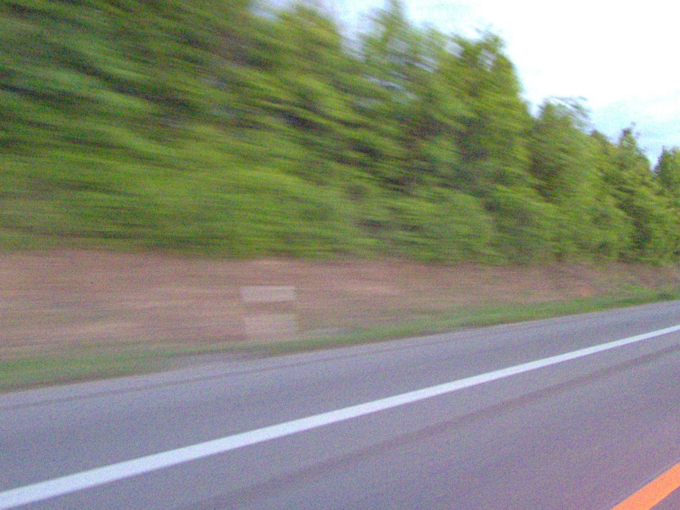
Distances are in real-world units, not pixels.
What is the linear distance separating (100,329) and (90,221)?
310cm

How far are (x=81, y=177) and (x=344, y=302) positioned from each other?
7.14m

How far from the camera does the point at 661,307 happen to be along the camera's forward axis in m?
17.5

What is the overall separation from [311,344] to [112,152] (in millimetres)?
7521

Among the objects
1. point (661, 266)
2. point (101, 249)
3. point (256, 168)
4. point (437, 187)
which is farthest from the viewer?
point (661, 266)

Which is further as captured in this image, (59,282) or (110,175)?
(110,175)

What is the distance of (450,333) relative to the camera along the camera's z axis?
11073 mm

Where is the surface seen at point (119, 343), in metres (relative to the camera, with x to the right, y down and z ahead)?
(-3.98, 1.55, 9.40)

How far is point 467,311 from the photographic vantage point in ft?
53.2

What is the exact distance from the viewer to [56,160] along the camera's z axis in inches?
467

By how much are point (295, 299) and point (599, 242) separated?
838 inches

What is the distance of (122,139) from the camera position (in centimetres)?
1273

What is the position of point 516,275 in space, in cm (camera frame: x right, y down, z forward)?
(781, 87, 2199)

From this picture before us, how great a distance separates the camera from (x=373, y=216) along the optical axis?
17.7 m

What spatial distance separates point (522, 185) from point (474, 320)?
1442 centimetres

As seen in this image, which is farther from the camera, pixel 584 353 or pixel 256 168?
pixel 256 168

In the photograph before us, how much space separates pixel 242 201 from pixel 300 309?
10.9 ft

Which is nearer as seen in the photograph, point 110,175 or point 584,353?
point 584,353

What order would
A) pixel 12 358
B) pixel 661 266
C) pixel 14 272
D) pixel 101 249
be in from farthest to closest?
pixel 661 266, pixel 101 249, pixel 14 272, pixel 12 358

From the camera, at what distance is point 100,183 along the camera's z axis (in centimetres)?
1312

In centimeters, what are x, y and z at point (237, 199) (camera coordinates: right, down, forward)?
(-267, -141, 1356)

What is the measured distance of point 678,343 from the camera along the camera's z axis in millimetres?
9604

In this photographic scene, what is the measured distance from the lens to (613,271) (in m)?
29.5
